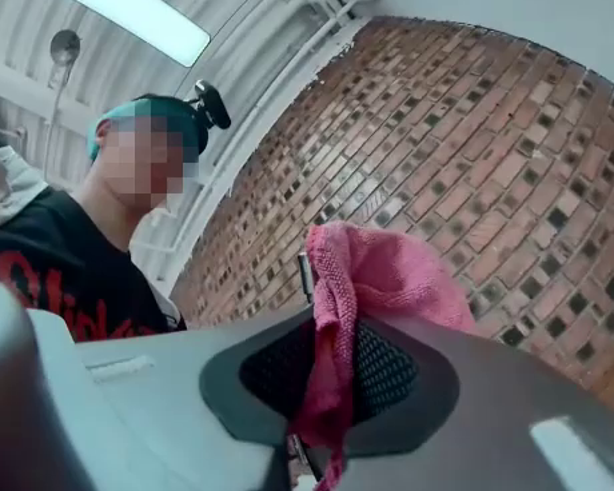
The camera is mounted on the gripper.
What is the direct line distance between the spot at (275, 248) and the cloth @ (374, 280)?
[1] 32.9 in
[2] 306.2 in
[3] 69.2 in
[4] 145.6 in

[1]

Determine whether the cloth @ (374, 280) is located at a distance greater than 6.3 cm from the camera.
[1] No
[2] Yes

[2]

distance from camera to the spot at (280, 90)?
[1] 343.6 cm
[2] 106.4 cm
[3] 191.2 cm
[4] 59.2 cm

[2]

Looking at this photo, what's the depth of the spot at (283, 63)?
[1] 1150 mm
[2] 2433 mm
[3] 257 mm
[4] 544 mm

[1]

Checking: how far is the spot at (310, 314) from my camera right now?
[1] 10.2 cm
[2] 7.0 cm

[1]

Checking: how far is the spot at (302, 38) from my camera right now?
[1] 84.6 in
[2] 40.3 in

[2]

